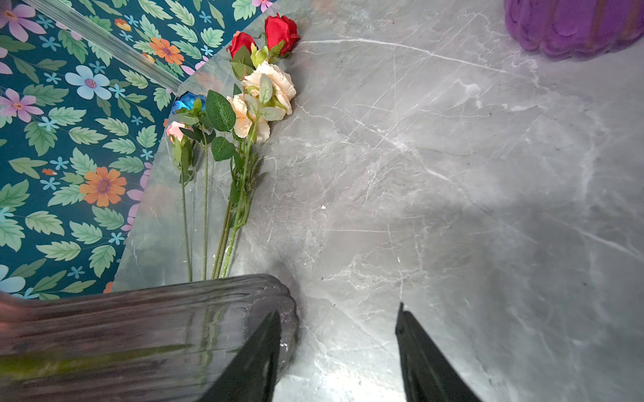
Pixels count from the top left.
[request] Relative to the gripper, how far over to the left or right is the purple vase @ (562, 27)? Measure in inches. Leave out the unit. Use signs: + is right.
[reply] 6.2
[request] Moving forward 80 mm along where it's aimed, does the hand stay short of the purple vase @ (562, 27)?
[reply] yes
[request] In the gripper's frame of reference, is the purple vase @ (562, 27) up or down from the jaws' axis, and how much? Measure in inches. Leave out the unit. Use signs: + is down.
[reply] -4.5
